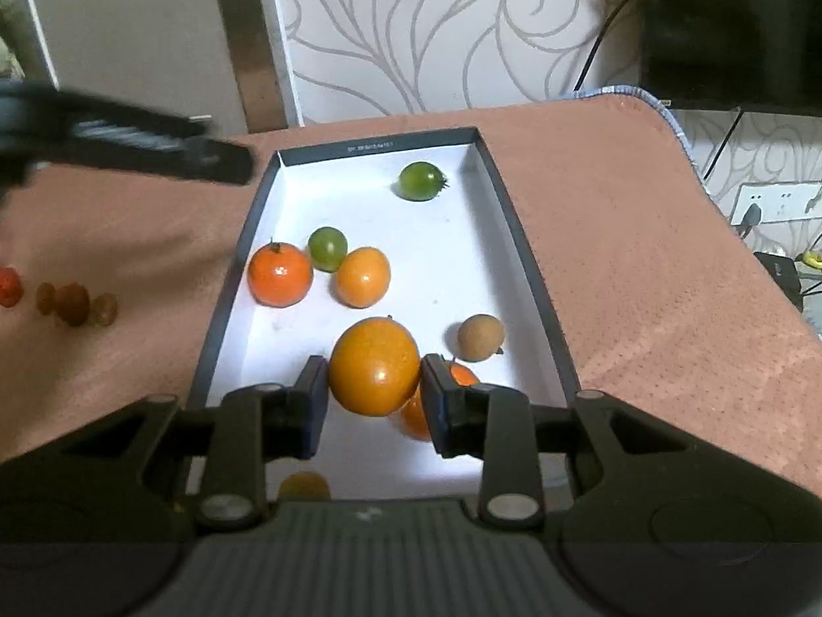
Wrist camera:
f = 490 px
If the orange tomato @ <376, 360> were picked up and set down right beside the brown nut @ <73, 298>, would it have moved mostly toward the camera or away from the camera?

away from the camera

Should a gripper that must stay clear of the brown nut @ <73, 298> avoid moving right from the tangerine @ <361, 280>, as seen by the camera?

no

If the brown nut @ <73, 298> and the orange tomato @ <376, 360> were accidentally swapped, on which side of the orange tomato @ <376, 360> would the brown nut @ <73, 298> then be, left or right?

right

